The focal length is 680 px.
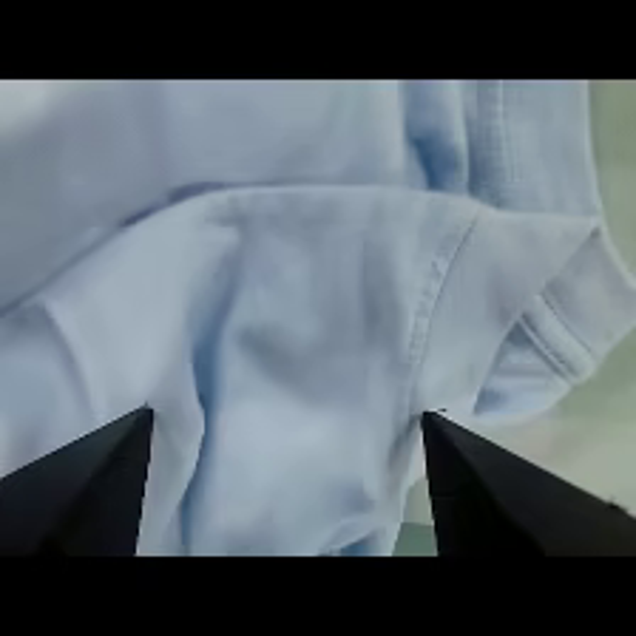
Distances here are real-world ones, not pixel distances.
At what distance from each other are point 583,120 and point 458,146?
37mm

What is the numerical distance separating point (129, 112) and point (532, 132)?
114 mm

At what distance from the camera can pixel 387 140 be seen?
0.627ft

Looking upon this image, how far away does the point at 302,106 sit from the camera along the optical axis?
189 mm

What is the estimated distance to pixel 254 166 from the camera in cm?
18.8

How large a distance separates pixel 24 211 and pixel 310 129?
0.266ft

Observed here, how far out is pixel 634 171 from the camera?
0.678ft

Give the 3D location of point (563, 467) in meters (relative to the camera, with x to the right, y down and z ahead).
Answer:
(0.086, 0.044, 0.219)

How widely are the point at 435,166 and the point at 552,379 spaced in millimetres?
68

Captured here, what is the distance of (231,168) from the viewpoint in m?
0.188

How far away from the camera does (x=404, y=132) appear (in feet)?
0.631

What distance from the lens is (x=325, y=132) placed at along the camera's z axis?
190mm

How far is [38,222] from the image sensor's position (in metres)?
0.185

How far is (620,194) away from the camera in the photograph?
207mm

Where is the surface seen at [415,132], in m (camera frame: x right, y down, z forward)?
(0.034, -0.056, 0.193)

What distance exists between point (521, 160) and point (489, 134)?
0.039 feet

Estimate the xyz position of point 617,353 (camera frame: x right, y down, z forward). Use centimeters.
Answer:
(10.0, 0.8, 21.2)

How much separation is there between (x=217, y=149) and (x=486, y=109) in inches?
3.09
